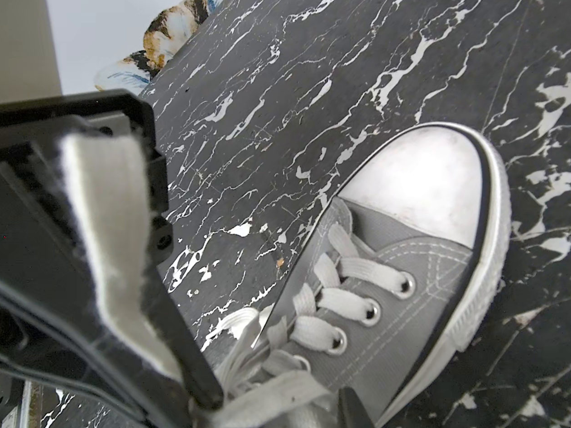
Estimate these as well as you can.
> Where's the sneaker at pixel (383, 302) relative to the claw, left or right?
right
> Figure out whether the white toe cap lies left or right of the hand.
right
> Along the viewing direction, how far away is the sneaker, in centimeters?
12.5
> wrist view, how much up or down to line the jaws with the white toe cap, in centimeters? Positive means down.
-4.0
